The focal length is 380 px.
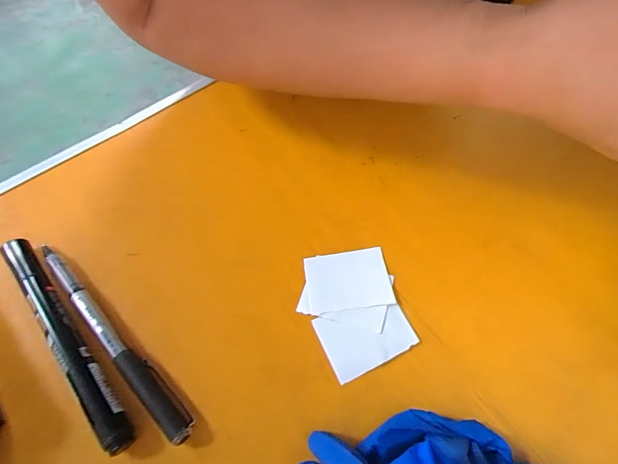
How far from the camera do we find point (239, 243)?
0.26 meters

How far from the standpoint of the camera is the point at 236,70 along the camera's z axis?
0.735 ft

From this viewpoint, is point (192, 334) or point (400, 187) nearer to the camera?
point (192, 334)

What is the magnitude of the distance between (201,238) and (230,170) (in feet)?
0.18

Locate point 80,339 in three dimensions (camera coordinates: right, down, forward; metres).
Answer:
(-0.127, 0.060, 0.213)

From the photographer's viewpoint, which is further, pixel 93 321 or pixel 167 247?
pixel 167 247

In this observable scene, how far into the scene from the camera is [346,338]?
0.730 feet

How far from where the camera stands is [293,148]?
0.942 ft

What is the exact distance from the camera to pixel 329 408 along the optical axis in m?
0.21

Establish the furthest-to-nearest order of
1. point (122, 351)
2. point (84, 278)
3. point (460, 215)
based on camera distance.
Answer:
point (460, 215)
point (84, 278)
point (122, 351)

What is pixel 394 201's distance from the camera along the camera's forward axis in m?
0.27

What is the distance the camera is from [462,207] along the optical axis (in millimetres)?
263

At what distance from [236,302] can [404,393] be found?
11.1cm

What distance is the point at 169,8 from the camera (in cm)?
20.3

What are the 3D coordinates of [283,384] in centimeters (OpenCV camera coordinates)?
(-1.4, 8.6, 21.3)

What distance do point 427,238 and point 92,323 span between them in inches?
8.21

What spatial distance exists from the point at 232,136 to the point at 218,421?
0.19m

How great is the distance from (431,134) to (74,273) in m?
0.26

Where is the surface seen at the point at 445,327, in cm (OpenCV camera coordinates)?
(8.1, 5.6, 22.4)

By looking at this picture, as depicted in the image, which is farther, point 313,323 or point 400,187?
point 400,187

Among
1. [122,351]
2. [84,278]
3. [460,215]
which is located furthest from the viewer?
[460,215]

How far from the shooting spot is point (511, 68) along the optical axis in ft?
0.49

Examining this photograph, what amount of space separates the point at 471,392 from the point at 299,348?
9.8cm
